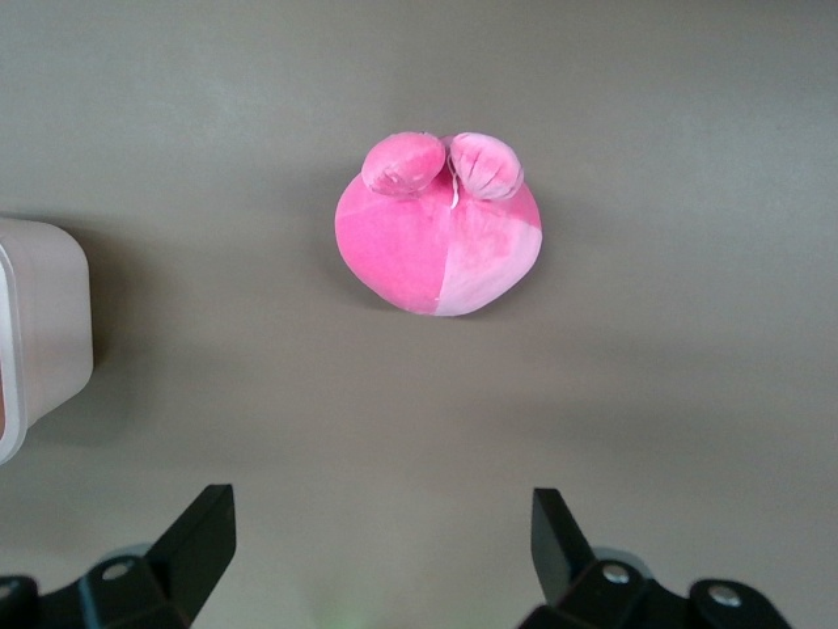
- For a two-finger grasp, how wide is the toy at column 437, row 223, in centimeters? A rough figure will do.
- Roughly 18 cm
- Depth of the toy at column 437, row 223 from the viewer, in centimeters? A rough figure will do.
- Roughly 38 cm
